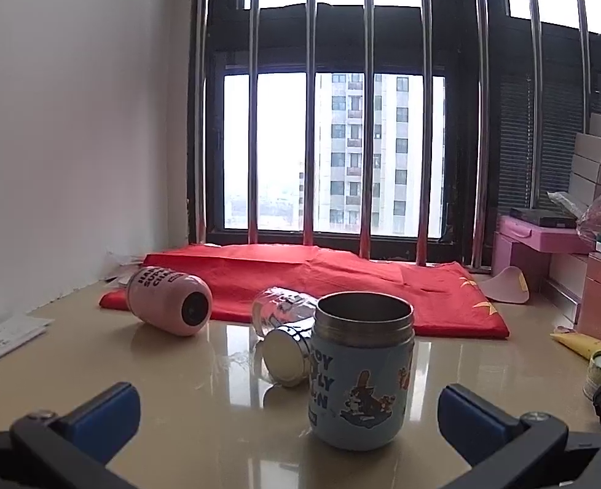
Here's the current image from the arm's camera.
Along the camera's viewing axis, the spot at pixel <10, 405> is 37cm out.
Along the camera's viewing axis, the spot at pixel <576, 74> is 89cm out.
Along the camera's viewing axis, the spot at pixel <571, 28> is 87cm out.
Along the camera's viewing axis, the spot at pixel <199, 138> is 104cm out.
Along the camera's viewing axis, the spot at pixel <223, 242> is 113cm out.
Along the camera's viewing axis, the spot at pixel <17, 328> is 56cm out.
